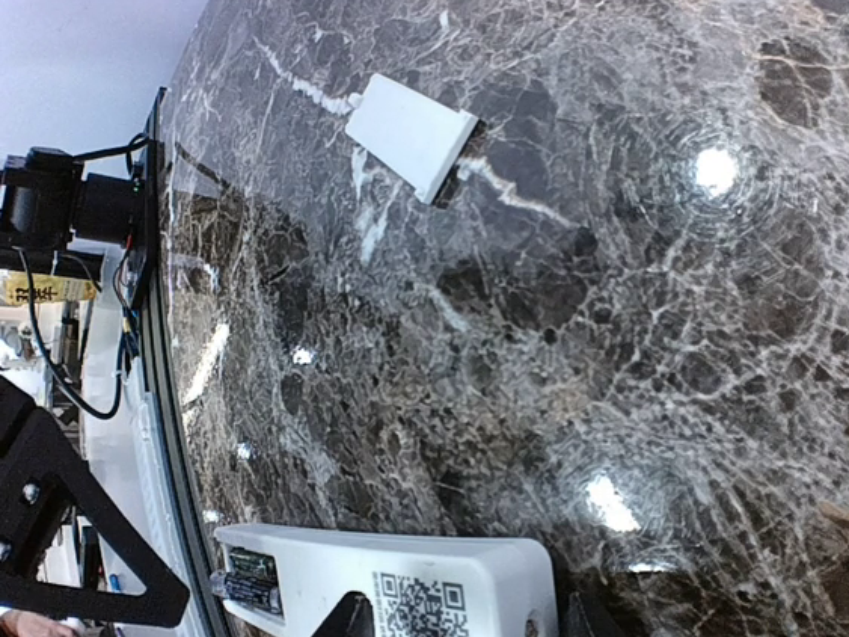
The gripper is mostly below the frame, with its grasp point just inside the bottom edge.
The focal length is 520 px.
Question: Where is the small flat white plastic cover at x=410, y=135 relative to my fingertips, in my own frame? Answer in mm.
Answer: 18 mm to the left, 84 mm up and 92 mm forward.

